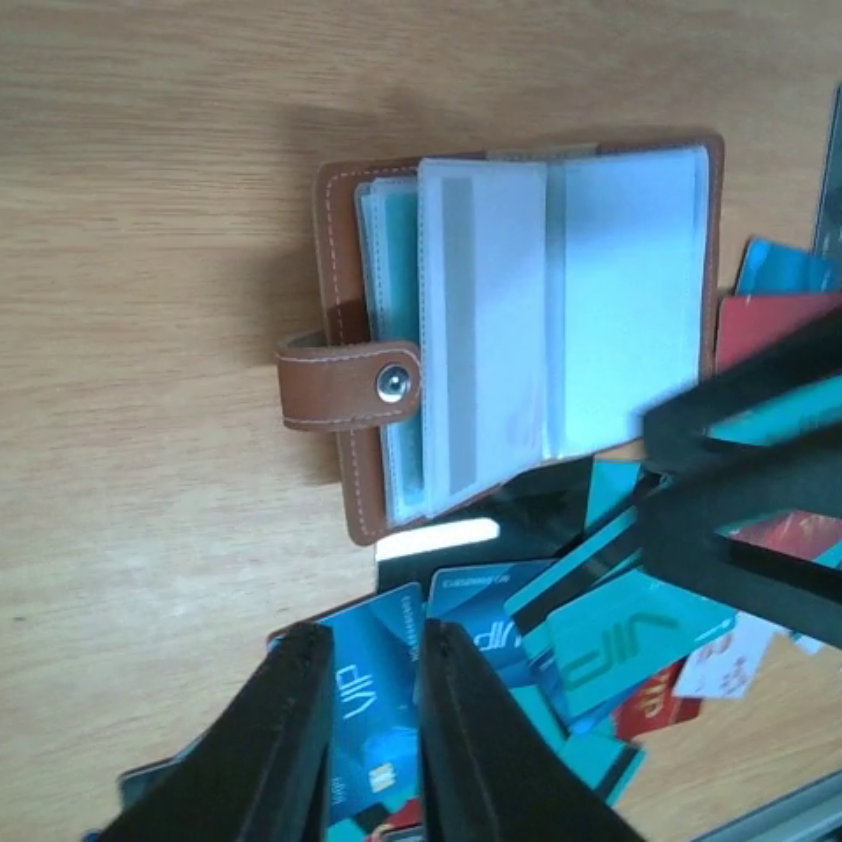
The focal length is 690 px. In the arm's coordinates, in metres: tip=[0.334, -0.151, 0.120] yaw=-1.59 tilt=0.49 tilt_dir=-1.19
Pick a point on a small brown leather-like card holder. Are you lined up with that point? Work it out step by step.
Small brown leather-like card holder: pixel (339, 264)
Going straight down, the gripper lands at: (206, 441)
Error right in the picture ≈ 0.031 m
Error up in the picture ≈ 0.049 m
Picture right, in the arm's axes = (cos(yaw), sin(yaw)) = (cos(-1.59), sin(-1.59)) = (-0.019, -1.000)
Picture up, in the arm's axes = (-sin(yaw), cos(yaw)) = (1.000, -0.019)
Move = error right × picture right + error up × picture up = 0.031 × (-0.019, -1.000) + 0.049 × (1.000, -0.019) = (0.048, -0.032) m
New position = tip + move = (0.334, -0.151) + (0.048, -0.032) = (0.382, -0.183) m
Distance to move = √(0.048² + (-0.032)²) = 0.058 m
Lined up (within 0.02 m)? 0.058 ≥ 0.02, so no
